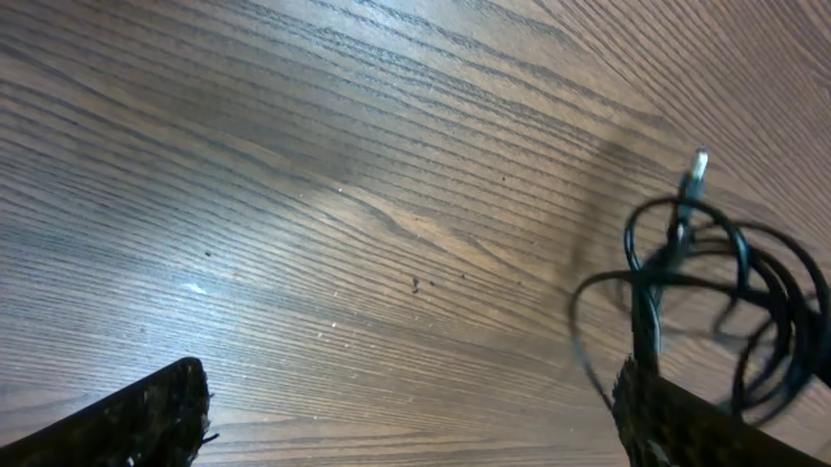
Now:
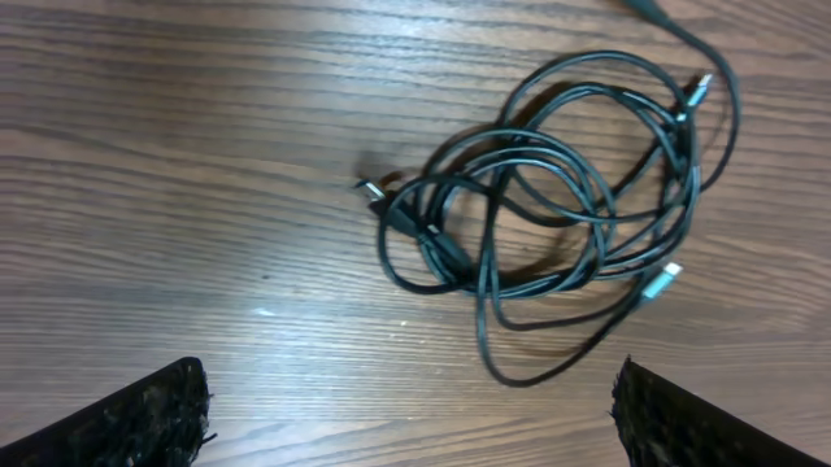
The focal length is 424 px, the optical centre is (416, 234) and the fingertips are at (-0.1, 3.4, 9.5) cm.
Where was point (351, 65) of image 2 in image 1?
[351, 70]
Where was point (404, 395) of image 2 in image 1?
[316, 393]
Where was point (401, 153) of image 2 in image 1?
[374, 164]
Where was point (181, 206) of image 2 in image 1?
[134, 162]
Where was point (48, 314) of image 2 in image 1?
out of view
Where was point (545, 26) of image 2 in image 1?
[531, 85]
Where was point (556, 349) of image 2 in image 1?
[466, 373]
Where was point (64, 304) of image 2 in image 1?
out of view
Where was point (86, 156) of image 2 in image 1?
[39, 83]
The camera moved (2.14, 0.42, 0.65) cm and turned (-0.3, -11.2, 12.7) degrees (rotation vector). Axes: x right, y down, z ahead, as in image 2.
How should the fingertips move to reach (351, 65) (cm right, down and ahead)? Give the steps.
In image 1: (351, 70)
Lens distortion: small
Corrected for the turn = (351, 70) rotated by (0.3, 11.2, -12.7) degrees = (400, 79)
Parallax in x = 400 - 351 = 49 px
Pixels from centre = 400 - 416 = -16 px
Depth = (focal length · move right - pixels from centre · move ahead) / parallax = (424 · 2.14 - (-16) · 0.65) / 49 = (907.36 - (-10.4)) / 49 = 917.76 / 49 = 18.7 cm
Right of the camera = (x - centre x) · depth / focal length = (351 - 416) · 18.7 / 424 = -2.9 cm
Down from the camera = (y - centre y) · depth / focal length = (65 - 234) · 18.7 / 424 = -7.5 cm
Offset = (right, down, depth) - fingertips = (-2.9, -7.5, 18.7) - (-0.1, 3.4, 9.5) = (-2.8, -10.9, 9.2) cm
If I closed now, would that point be between the fingertips? no
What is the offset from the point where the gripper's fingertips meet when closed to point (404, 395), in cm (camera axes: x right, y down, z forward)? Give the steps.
In image 1: (316, 393)
Lens distortion: small
Corrected for the turn = (316, 393) rotated by (0.3, 11.2, -12.7) degrees = (436, 396)
Parallax in x = 436 - 404 = 32 px
Pixels from centre = 436 - 416 = 20 px
Depth = (focal length · move right - pixels from centre · move ahead) / parallax = (424 · 2.14 - 20 · 0.65) / 32 = (907.36 - 13) / 32 = 894.36 / 32 = 27.9 cm
Right of the camera = (x - centre x) · depth / focal length = (404 - 416) · 27.9 / 424 = -0.8 cm
Down from the camera = (y - centre y) · depth / focal length = (395 - 234) · 27.9 / 424 = 10.6 cm
Offset = (right, down, depth) - fingertips = (-0.8, 10.6, 27.9) - (-0.1, 3.4, 9.5) = (-0.7, 7.2, 18.4) cm
If I closed now, would that point be between the fingertips? no
